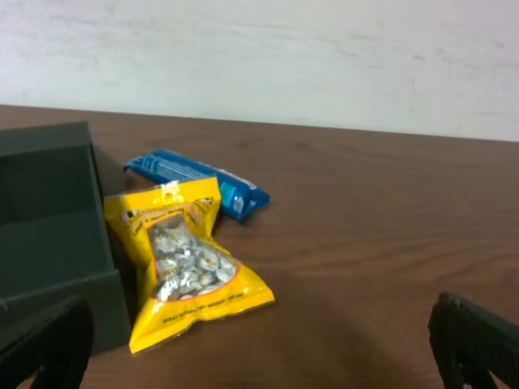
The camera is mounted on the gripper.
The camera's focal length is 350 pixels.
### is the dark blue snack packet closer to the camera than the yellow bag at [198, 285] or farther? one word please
farther

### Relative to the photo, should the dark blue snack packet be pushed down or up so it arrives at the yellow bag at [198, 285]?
down

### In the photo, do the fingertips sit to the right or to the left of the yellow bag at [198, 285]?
right

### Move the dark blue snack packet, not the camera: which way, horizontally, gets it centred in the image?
right

